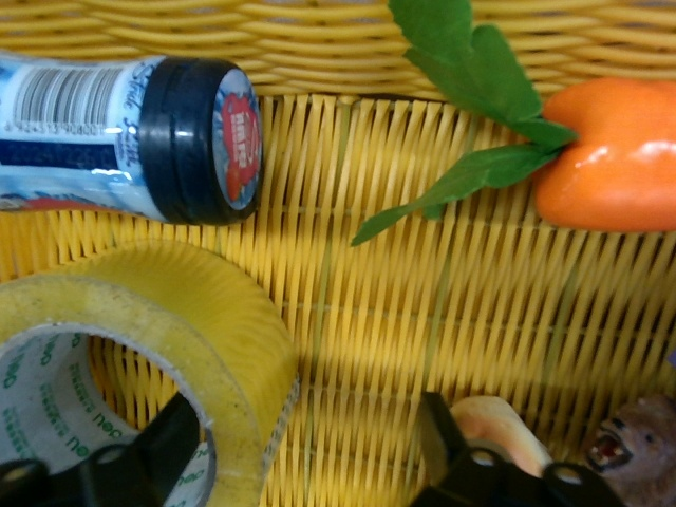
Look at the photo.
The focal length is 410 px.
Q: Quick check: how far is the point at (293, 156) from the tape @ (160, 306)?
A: ~2.6in
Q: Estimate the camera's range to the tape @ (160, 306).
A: ~4.5in
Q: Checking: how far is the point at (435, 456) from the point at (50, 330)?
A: ~4.8in
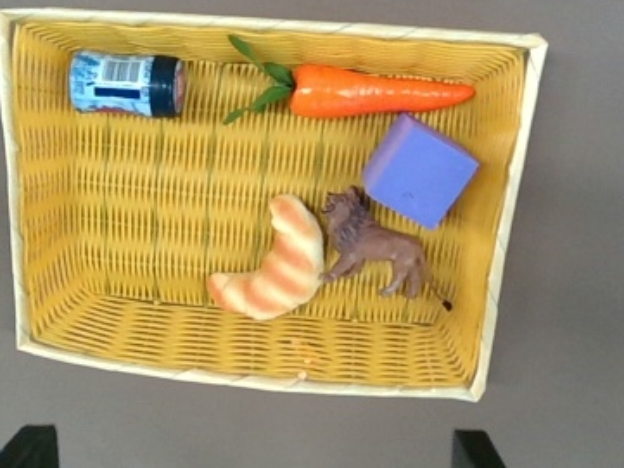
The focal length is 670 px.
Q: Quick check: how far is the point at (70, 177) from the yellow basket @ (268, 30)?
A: ~8.7in
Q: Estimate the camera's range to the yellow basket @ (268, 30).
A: ~18.2in
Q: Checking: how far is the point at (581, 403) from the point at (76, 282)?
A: ~18.5in
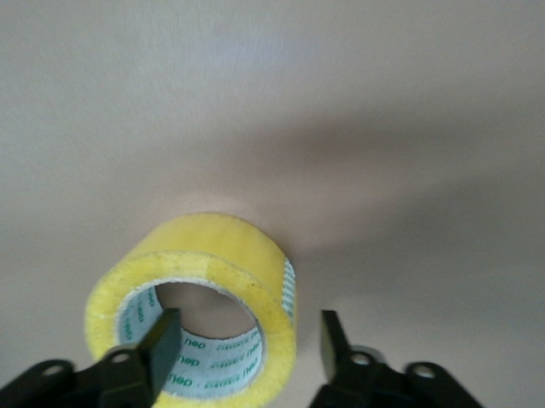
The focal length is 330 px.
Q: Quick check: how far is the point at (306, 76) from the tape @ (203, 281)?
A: ~4.5in
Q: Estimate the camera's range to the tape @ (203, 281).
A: ~5.8in
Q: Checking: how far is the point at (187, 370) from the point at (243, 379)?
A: ~1.4in
